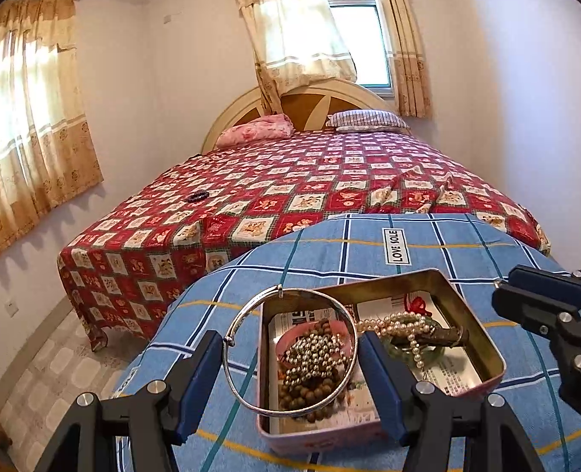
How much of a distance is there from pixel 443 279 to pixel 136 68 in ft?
9.899

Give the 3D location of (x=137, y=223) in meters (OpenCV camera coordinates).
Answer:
(-0.483, -0.050, 0.730)

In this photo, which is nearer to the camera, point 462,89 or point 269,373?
point 269,373

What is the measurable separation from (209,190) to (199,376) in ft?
2.914

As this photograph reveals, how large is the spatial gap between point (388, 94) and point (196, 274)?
2.212 m

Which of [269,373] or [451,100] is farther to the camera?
[451,100]

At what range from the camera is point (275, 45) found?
1.859 metres

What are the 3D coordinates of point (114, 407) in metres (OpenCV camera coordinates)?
(-0.058, 0.054, 0.057)

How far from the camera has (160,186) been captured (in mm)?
1193

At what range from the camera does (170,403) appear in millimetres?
63

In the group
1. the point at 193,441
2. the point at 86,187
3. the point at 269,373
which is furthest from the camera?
the point at 86,187

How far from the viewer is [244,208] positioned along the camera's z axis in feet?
2.032

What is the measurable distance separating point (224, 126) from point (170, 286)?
2066mm

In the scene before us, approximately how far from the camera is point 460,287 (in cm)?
27.9

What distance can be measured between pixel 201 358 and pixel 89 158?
219.9 centimetres

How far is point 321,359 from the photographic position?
0.189 metres

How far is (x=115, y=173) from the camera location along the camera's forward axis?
1868mm

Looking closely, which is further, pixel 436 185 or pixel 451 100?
pixel 451 100

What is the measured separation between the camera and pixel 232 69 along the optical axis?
2.054 m

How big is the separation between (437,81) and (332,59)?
0.941 m

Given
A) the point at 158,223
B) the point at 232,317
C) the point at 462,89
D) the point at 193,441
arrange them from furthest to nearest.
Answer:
the point at 462,89 > the point at 158,223 > the point at 232,317 > the point at 193,441

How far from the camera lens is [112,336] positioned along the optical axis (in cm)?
108.3

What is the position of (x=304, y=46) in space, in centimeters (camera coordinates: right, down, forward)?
(12.0, -167.2, 185.0)
